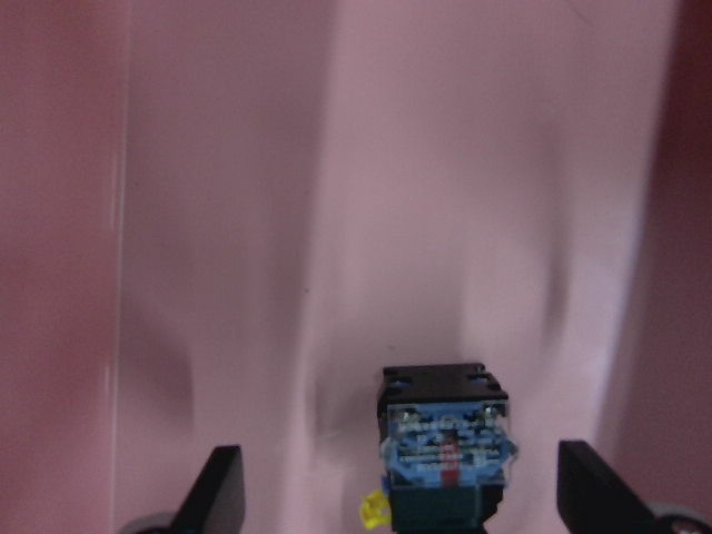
[request] the depth at the surface at <439, 455>, in cm? Round it. Answer in a sentence.
[reply] Along the camera's viewing axis, the surface at <439, 455> is 13 cm out.
[request] Estimate the camera's range to the surface at <634, 198>. Give it in cm. Round it. Answer in a sentence.
[reply] In camera coordinates, the surface at <634, 198> has a depth of 15 cm.
[request] Given 20 cm, is the surface at <513, 426> nearer the camera than that?
[reply] Yes.
[request] Distance of the surface at <223, 463> from the lens, in cm? Round it. Answer in a sentence.
[reply] In this image, the depth of the surface at <223, 463> is roughly 13 cm.
[request] Compute the depth of the surface at <510, 350> in camera coordinates. Give it in cm. Round it. Answer in a sentence.
[reply] The camera sees the surface at <510, 350> at a depth of 16 cm.
